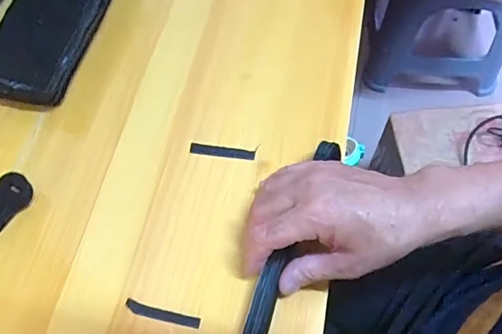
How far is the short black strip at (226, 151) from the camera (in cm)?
42.9
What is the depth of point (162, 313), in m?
0.36
